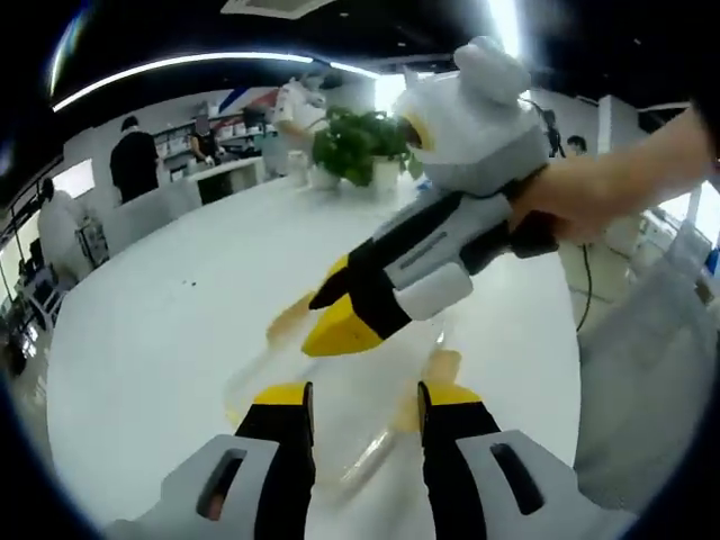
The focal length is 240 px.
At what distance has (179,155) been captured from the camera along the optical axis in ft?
8.26

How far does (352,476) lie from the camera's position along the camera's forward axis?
13.4 centimetres

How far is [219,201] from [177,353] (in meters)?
0.83

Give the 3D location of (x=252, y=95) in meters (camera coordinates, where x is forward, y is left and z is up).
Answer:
(3.199, 2.151, 3.324)

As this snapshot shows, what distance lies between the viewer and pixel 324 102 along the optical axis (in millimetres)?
1260

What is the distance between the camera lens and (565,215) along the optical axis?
3.44 inches

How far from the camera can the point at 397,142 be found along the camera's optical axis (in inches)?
24.08

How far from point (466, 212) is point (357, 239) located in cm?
37.2

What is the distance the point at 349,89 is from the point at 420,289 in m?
5.73

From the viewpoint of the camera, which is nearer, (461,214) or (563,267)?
(461,214)

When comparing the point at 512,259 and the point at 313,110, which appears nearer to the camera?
the point at 512,259

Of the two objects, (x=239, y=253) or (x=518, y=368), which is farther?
(x=239, y=253)

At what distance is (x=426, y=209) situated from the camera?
0.13 m

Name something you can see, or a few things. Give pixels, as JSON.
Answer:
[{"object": "clear container", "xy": [338, 383]}]

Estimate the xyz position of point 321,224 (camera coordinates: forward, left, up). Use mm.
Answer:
(538, 105, 108)

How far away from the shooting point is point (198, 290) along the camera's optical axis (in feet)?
1.10

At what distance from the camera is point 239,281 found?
1.165ft

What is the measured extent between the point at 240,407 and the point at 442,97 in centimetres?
27.8
